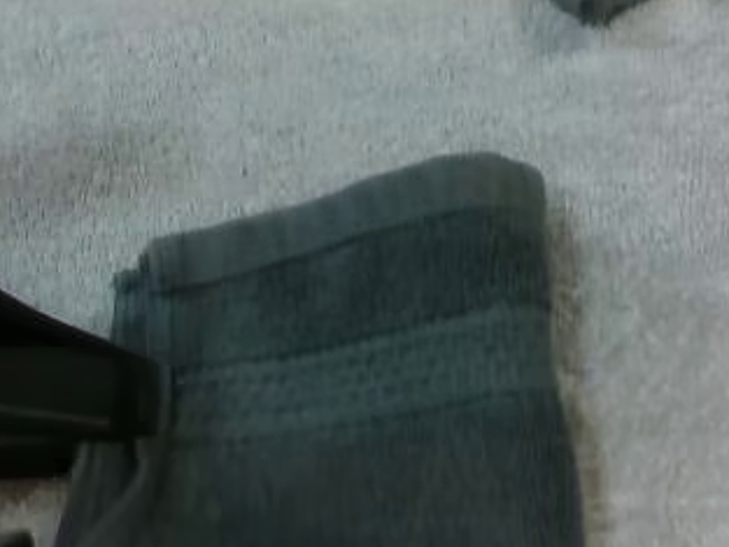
<question>how far is the spot at pixel x=317, y=194 from the folded towel at x=371, y=438 in real life
(in cm) Number only.</question>
<answer>9.0</answer>
<question>Range to the folded towel at x=371, y=438 in cm? Number only.</question>
<answer>42.1</answer>
<question>How far from the camera would you say the spot at pixel x=383, y=287 is in cm? Number only.</question>
<answer>43.8</answer>
<question>Let me know the depth of the spot at pixel x=625, y=373. (in cm) Number only.</question>
<answer>41.0</answer>
<question>Which is further off, the spot at pixel x=317, y=194 or the spot at pixel x=664, y=410?</question>
<answer>spot at pixel x=317, y=194</answer>
<question>What's the range from the camera to the spot at pixel x=718, y=91 in cm? Number only.</question>
<answer>44.2</answer>
<question>What is the depth value of the spot at pixel x=38, y=80 in cm? Number only.</question>
<answer>52.5</answer>
